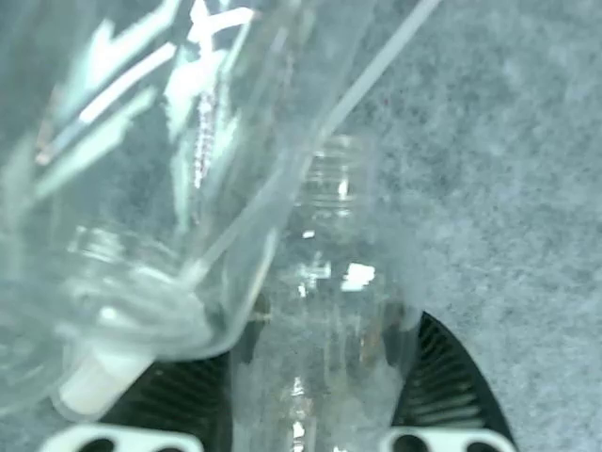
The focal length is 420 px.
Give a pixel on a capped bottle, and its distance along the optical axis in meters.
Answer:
(99,377), 0.125 meters

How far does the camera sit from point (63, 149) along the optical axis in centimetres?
11.0

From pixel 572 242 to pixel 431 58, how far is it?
0.216ft

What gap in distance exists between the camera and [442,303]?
12.5cm

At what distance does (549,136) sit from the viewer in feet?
0.355

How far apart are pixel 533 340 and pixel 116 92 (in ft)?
0.450

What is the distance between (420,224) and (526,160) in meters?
0.031

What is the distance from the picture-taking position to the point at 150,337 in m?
0.122

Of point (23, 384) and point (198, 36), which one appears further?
point (23, 384)

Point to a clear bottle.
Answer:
(330, 236)

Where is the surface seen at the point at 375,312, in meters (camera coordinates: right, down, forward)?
(0.019, 0.025, 0.126)

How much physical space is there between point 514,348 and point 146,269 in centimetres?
11.3

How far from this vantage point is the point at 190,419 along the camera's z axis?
0.317 ft

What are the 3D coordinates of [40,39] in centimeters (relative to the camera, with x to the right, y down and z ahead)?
(-6.4, -4.4, 10.0)

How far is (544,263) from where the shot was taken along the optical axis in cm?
12.1

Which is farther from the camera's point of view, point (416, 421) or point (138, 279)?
point (138, 279)

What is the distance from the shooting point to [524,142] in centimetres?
10.9

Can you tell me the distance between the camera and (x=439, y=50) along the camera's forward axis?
0.100 m
